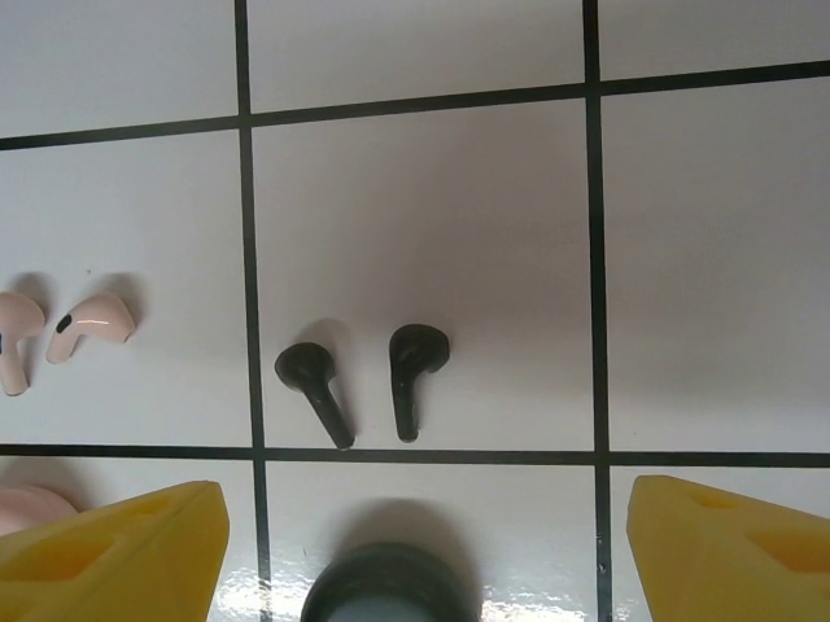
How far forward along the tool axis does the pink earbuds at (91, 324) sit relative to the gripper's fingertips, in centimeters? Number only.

6.5

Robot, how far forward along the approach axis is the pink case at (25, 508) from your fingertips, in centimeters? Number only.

4.1

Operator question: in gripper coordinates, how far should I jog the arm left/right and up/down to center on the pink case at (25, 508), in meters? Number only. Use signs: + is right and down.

-0.118, 0.047

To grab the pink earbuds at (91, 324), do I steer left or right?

left

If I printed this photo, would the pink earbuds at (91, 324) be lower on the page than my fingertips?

no

